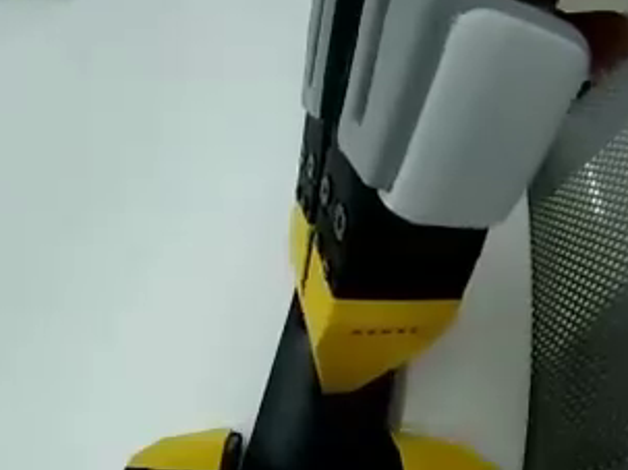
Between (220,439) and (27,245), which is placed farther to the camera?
(27,245)

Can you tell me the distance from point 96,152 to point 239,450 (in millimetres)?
171

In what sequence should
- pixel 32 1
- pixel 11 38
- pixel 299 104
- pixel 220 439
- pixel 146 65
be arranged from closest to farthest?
pixel 220 439, pixel 299 104, pixel 146 65, pixel 11 38, pixel 32 1

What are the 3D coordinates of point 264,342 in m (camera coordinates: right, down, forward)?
(-0.017, 0.037, 0.147)

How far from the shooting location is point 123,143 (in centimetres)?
21.6

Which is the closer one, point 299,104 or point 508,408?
point 508,408

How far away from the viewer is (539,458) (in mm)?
120

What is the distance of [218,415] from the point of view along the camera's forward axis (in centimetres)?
13.1

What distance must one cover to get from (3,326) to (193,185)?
4.26 inches

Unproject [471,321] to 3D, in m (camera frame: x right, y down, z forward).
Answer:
(0.057, 0.032, 0.150)

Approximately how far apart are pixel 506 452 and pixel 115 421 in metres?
0.129

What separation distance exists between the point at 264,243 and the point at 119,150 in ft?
0.340

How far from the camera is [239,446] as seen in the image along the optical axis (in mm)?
120

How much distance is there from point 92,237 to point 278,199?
8.5 centimetres

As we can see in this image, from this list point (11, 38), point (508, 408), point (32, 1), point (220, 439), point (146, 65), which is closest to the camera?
point (220, 439)

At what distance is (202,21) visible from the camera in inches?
12.27

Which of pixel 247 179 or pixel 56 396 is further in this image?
pixel 247 179

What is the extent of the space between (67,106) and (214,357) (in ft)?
0.665

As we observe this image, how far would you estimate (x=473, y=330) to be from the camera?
0.148 metres

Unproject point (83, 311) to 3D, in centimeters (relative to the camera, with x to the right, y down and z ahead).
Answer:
(-9.0, 3.1, 15.3)

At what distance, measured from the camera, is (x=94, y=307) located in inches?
6.09

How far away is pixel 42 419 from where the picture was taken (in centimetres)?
12.4

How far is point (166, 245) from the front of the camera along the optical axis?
173mm
